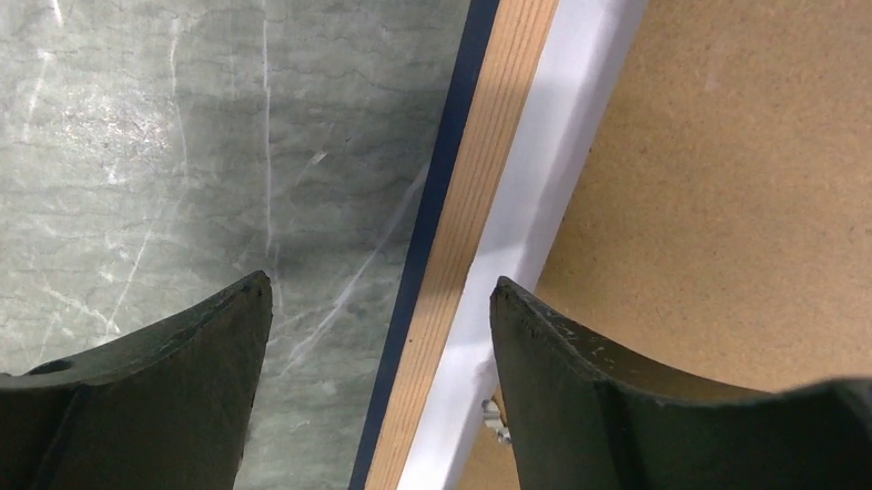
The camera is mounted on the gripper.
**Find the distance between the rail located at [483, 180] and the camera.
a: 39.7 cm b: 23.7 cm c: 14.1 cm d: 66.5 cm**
c

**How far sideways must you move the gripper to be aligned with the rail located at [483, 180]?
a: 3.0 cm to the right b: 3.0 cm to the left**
a

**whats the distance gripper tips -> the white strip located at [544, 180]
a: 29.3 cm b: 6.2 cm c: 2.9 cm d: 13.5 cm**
b

